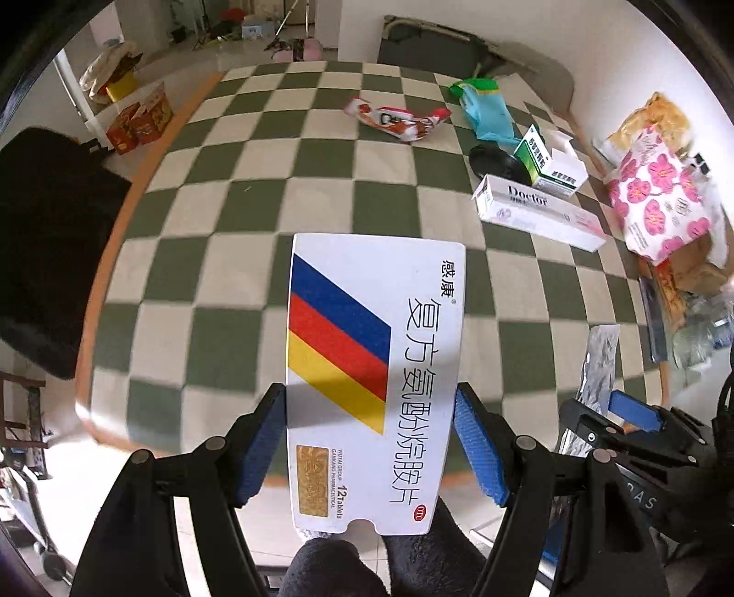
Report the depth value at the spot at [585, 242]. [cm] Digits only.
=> 33.0
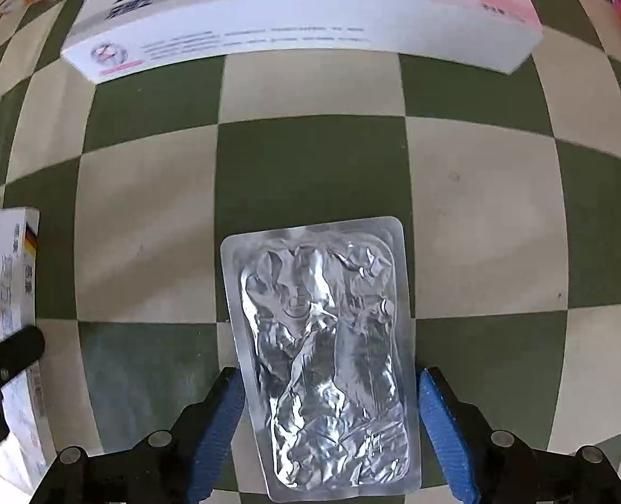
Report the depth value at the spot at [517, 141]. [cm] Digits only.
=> 13.3
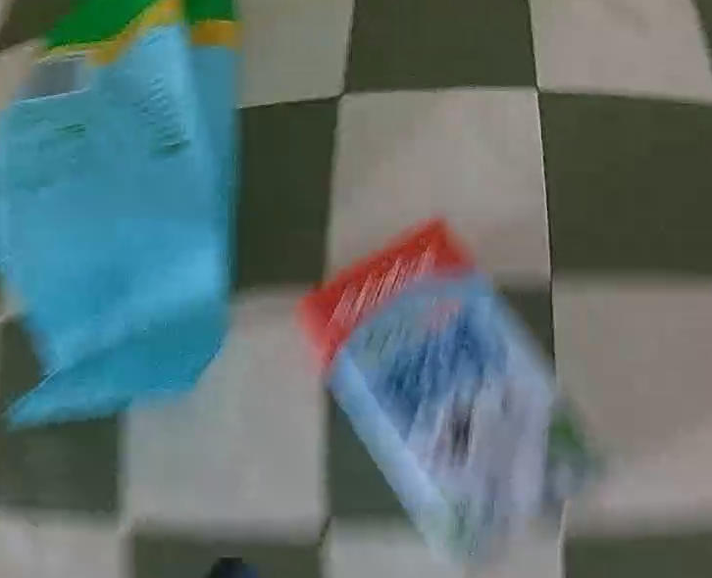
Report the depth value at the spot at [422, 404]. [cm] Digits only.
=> 15.4
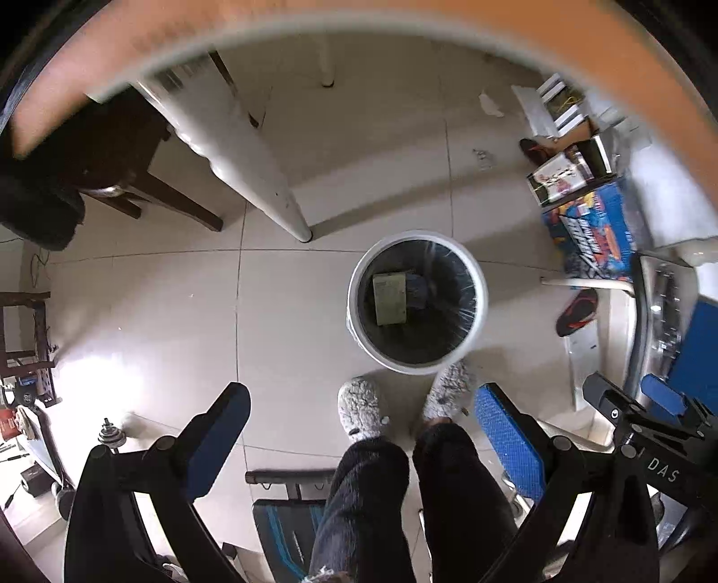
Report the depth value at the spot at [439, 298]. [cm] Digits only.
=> 60.2
